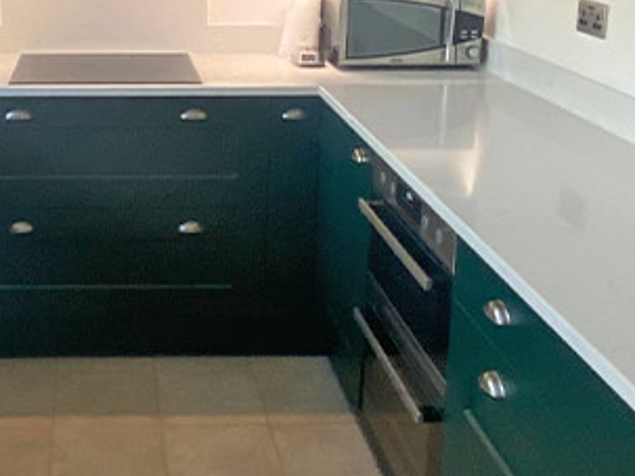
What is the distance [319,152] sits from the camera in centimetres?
340

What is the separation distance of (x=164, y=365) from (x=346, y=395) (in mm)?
591

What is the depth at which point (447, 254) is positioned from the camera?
2.30 m

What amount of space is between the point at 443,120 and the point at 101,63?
1198 millimetres

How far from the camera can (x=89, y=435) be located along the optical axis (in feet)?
10.0

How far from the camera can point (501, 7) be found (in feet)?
12.1

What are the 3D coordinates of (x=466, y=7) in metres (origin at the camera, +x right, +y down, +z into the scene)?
(0.45, -0.72, 3.57)

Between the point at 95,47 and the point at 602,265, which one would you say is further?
the point at 95,47

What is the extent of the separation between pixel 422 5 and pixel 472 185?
4.38 feet

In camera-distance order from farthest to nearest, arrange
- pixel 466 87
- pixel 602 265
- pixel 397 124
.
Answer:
pixel 466 87 → pixel 397 124 → pixel 602 265

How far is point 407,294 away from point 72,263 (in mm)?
1237

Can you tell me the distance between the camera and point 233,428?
10.4 ft

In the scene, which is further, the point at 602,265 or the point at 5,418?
the point at 5,418

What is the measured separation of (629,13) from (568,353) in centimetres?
134

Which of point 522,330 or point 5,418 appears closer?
point 522,330

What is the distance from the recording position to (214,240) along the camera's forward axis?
344 cm

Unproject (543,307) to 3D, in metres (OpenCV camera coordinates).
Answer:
(0.33, 0.10, 1.77)

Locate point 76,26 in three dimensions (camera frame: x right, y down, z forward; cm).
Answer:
(-84, -74, 379)

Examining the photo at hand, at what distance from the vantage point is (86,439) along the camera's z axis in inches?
119

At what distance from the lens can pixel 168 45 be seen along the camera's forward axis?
386 centimetres

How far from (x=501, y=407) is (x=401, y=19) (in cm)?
179

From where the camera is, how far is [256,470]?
2.96 meters

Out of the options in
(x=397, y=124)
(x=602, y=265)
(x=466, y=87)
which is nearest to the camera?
(x=602, y=265)
